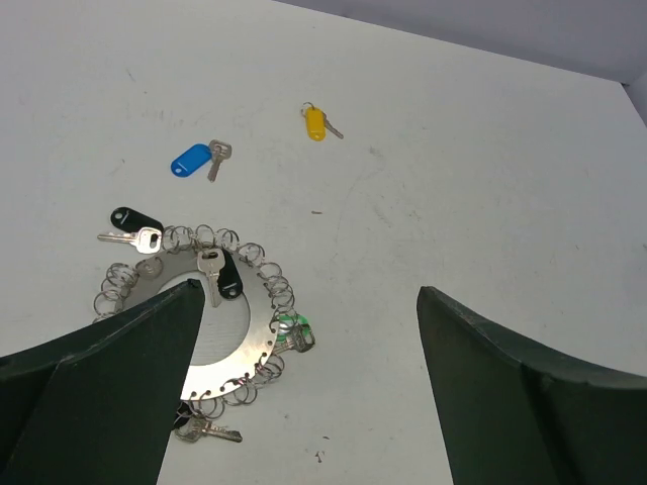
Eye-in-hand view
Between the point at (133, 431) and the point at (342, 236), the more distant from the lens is the point at (342, 236).
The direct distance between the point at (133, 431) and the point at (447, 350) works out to 8.6cm.
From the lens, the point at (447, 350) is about 11.4cm away.
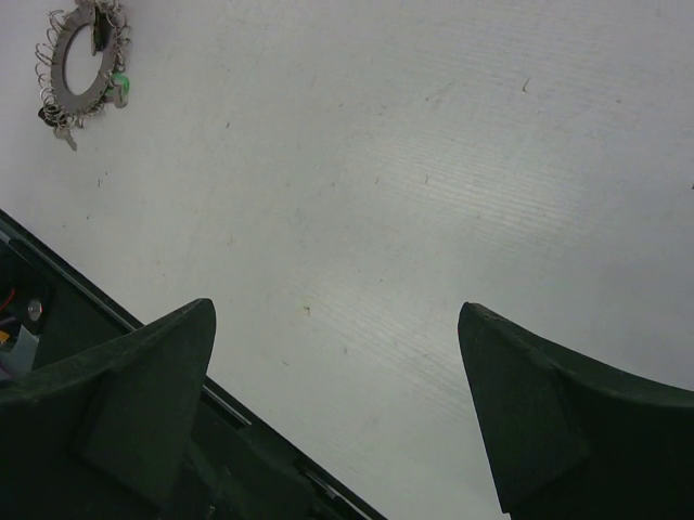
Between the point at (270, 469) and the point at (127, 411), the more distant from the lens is the point at (270, 469).
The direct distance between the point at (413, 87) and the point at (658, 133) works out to 15.6cm.
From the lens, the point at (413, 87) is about 31.0cm away.
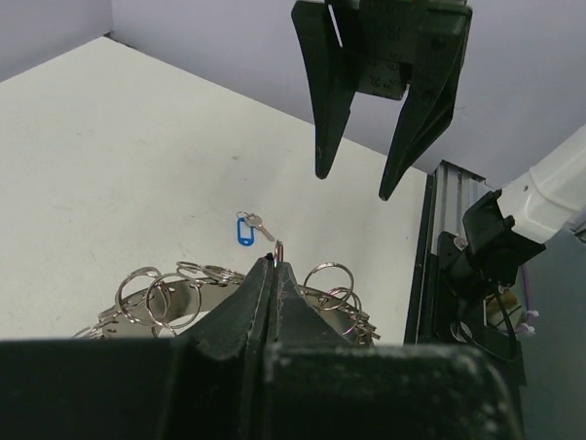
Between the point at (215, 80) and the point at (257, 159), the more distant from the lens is the point at (215, 80).
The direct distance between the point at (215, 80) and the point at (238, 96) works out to 10.7cm.
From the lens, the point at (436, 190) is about 71.0cm away.
